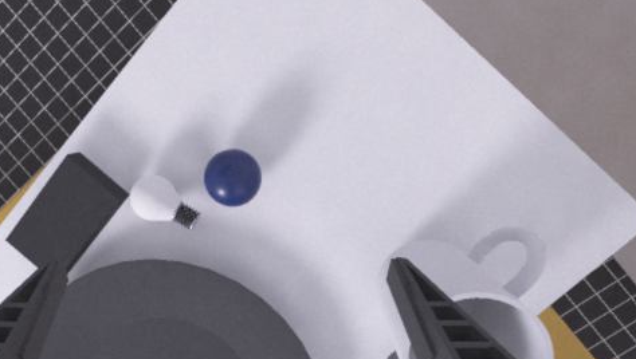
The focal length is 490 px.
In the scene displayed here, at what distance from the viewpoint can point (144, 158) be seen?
37.5cm

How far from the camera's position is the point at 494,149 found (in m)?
0.382

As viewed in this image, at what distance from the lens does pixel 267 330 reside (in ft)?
1.241

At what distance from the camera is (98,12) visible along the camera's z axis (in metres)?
0.972

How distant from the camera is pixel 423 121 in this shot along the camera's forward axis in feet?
1.240

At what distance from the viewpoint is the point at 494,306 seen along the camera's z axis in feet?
1.174

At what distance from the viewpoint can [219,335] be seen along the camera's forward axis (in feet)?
1.281

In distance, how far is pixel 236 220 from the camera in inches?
15.09
